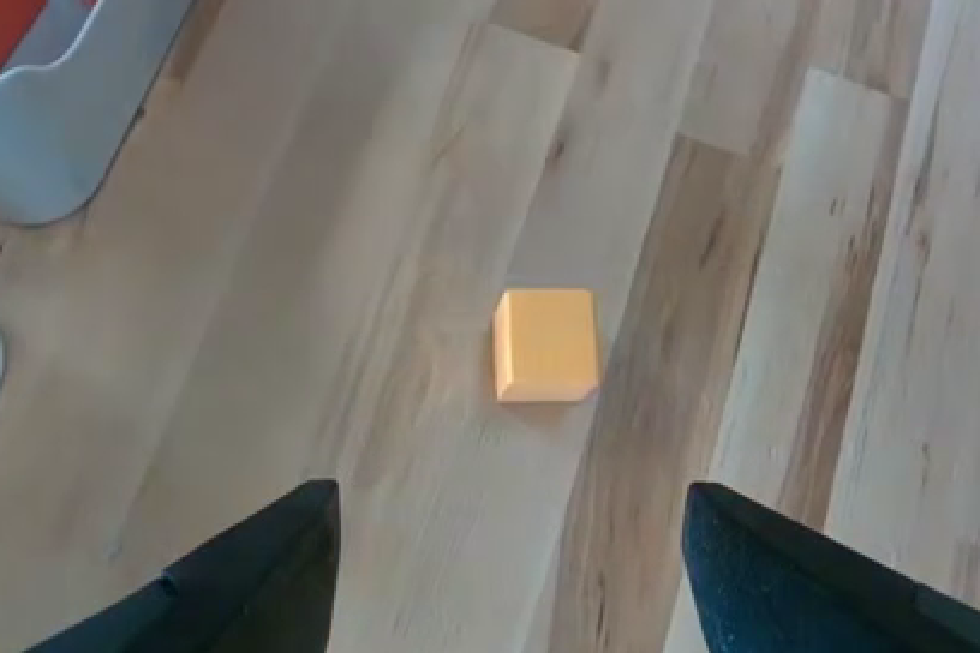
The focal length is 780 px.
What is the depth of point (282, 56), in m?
0.286
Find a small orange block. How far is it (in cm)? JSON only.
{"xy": [548, 327], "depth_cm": 24.1}
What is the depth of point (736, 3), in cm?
30.9
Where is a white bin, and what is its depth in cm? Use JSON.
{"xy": [8, 152], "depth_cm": 21.6}
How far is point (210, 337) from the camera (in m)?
0.259
